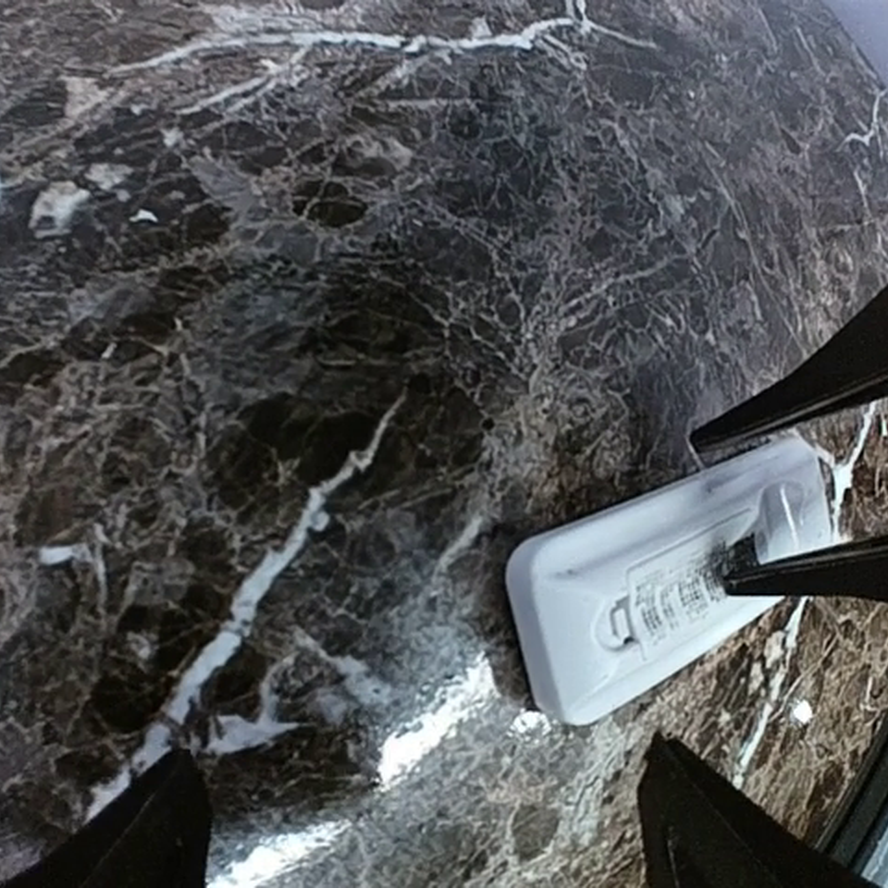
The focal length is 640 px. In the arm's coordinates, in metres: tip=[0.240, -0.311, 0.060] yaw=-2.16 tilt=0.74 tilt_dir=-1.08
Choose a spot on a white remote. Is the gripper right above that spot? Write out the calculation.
White remote: at (618, 602)
Spot straight below the gripper: (343, 726)
Error right in the picture ≈ 0.061 m
Error up in the picture ≈ 0.028 m
Picture right, in the arm's axes = (cos(yaw), sin(yaw)) = (cos(-2.16), sin(-2.16)) = (-0.556, -0.831)
Picture up, in the arm's axes = (-sin(yaw), cos(yaw)) = (0.831, -0.556)
Move = error right · picture right + error up · picture up = 0.061 · (-0.556, -0.831) + 0.028 · (0.831, -0.556) = (-0.011, -0.066) m
New position = tip + move = (0.240, -0.311) + (-0.011, -0.066) = (0.229, -0.377) m
Length of the move = √((-0.011)² + (-0.066)²) = 0.067 m
Lined up (within 0.02 m)? 0.067 ≥ 0.02, so no
